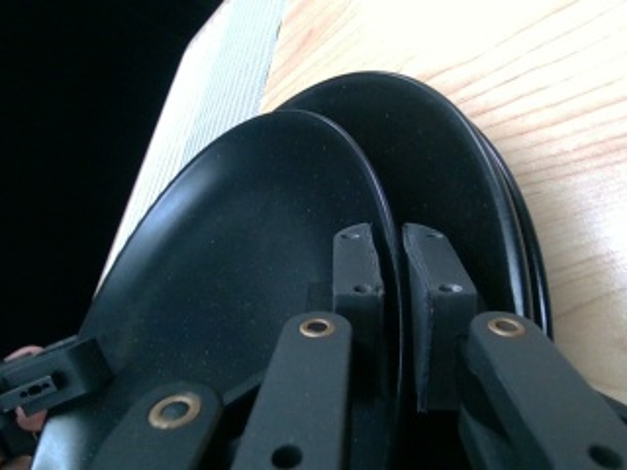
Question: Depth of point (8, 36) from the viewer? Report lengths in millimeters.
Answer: About 735mm.

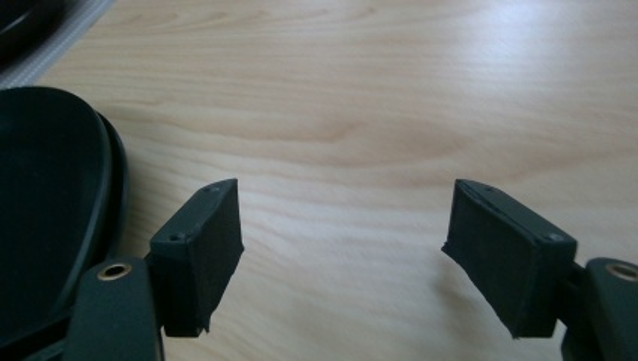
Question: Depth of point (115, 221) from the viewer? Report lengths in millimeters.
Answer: About 131mm.

